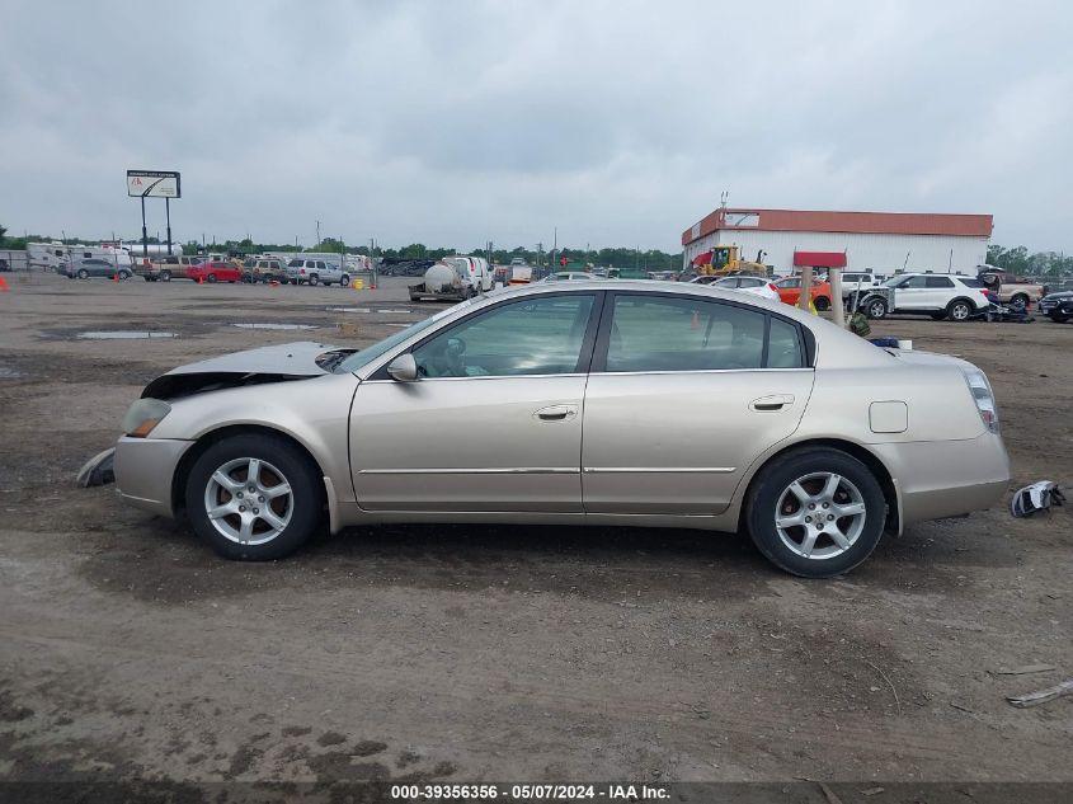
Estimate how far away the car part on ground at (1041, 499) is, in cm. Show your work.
Endpoints: (1010, 509), (1062, 491)
True span ≈ 37.4 cm
Span in pixels = √((1062 − 1010)² + (509 − 491)²) = 55 px
Focal length ≈ 790 px
Depth = focal length × true span ÷ span in pixels = 790 × 37.4 ÷ 55 = 537.2 cm
